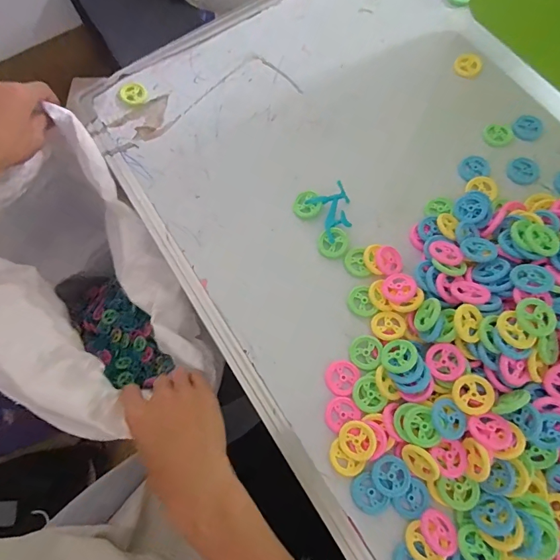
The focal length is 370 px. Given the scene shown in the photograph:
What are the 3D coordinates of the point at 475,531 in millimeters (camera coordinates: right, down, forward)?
(146, 187, 277)

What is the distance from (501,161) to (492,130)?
0.039m

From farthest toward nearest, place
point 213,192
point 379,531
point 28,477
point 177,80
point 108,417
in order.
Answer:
point 28,477
point 177,80
point 213,192
point 108,417
point 379,531

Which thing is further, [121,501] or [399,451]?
[121,501]

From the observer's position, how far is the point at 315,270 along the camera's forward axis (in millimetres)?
363

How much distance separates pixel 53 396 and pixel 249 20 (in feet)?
1.595

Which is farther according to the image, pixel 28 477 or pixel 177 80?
pixel 28 477

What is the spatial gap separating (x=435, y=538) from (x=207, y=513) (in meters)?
0.168

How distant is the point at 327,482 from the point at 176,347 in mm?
186

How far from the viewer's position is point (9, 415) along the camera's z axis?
0.655m

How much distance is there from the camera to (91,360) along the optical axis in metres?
0.393

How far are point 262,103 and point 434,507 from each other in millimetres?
428

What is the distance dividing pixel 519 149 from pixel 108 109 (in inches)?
17.98

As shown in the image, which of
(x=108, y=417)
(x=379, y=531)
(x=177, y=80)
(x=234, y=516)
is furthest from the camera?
(x=177, y=80)

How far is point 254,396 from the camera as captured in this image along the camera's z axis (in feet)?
1.063

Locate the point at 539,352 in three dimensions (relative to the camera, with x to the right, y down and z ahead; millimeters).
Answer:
(196, 55, 281)

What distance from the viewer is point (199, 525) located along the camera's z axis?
0.248 meters

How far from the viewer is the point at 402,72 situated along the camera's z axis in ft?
1.443

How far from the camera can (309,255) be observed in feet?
1.195

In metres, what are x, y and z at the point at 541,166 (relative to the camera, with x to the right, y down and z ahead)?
(0.273, -0.119, 0.387)

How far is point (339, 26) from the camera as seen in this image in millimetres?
460

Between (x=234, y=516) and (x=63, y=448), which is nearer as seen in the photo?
(x=234, y=516)

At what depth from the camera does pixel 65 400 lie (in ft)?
1.113
